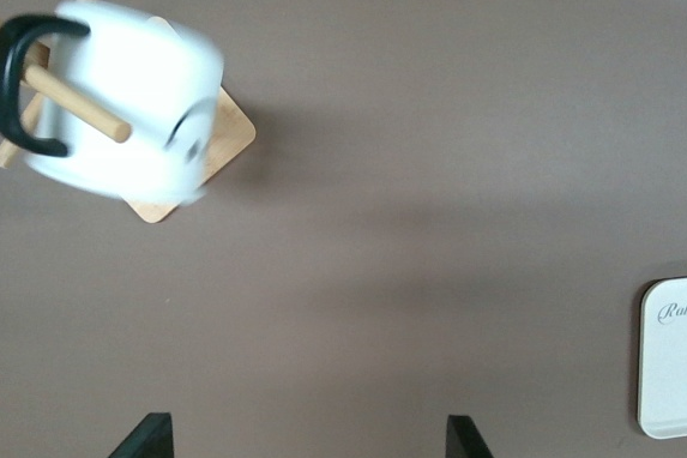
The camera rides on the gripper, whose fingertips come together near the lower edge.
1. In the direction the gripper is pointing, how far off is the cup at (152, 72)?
7.3 cm ahead.
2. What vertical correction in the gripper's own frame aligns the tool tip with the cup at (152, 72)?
Move 14.9 cm up.
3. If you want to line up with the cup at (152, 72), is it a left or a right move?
Left, that's it.
